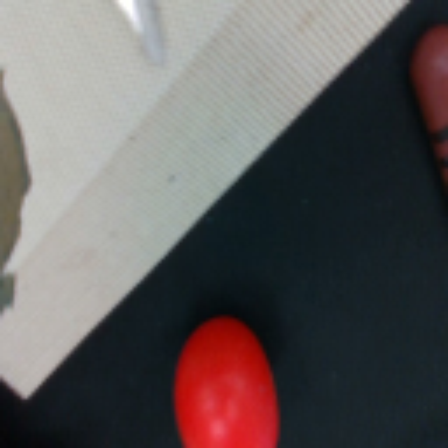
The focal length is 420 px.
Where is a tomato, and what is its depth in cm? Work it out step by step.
Location: (225, 386)
Endpoints: (176, 383), (271, 383)
Span in the image = 271 − 176 = 95 px
Real span ≈ 4.6 cm
Distance = focal length × real span ÷ span in the image = 420 × 4.6 ÷ 95 = 20.3 cm
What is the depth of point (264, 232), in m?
0.22
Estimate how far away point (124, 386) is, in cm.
24.4
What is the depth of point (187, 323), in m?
0.23
